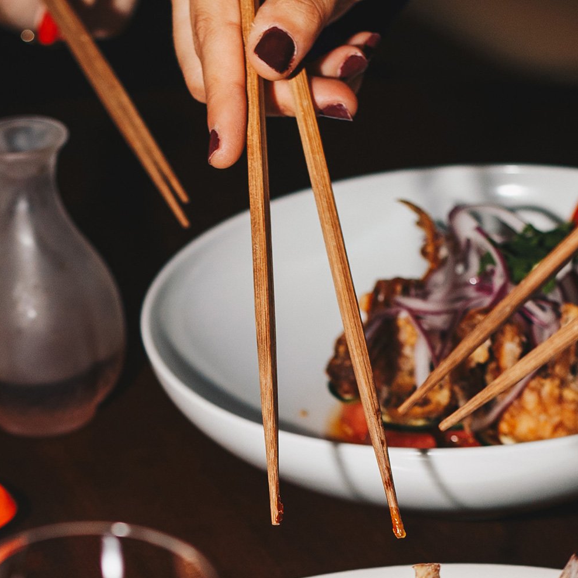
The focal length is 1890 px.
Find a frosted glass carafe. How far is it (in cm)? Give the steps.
Pixel: (34, 293)
Edge pixels: (16, 120), (46, 434)
Span in pixels = √((46 - 16)² + (434 - 120)²) = 315 px
Actual span ≈ 12.5 cm
Depth = focal length × actual span / span in pixels = 1890 × 12.5 / 315 = 75.0 cm
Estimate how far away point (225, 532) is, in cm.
69.3
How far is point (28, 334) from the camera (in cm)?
74.9
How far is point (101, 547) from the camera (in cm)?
44.0
